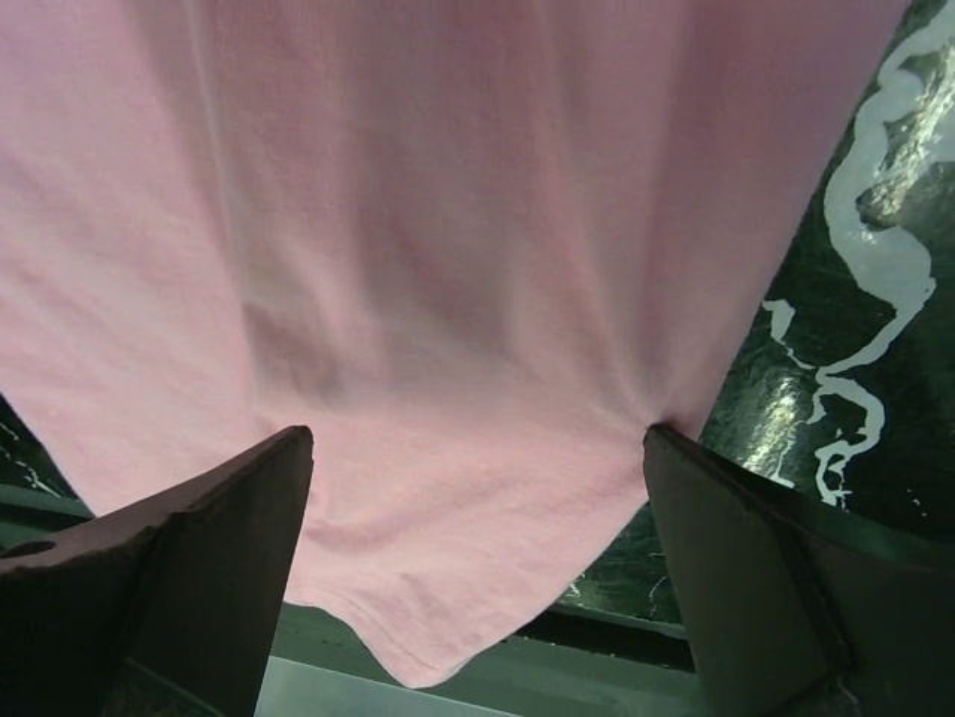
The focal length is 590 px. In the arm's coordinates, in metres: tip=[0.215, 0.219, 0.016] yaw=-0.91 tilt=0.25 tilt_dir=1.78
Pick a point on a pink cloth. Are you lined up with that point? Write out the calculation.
Pink cloth: at (448, 224)
Where the gripper would land: (481, 423)
Offset right in the image ≈ -0.008 m
Offset up in the image ≈ 0.055 m
Image right, in the arm's axes = (cos(yaw), sin(yaw)) = (cos(-0.91), sin(-0.91)) = (0.614, -0.790)
Image up, in the arm's axes = (-sin(yaw), cos(yaw)) = (0.790, 0.614)
Move = offset right × image right + offset up × image up = -0.008 × (0.614, -0.790) + 0.055 × (0.790, 0.614) = (0.039, 0.040) m
New position = tip + move = (0.215, 0.219) + (0.039, 0.040) = (0.254, 0.259) m
Distance to move = √(0.039² + 0.040²) = 0.056 m
Lined up (within 0.02 m)? 0.056 ≥ 0.02, so no
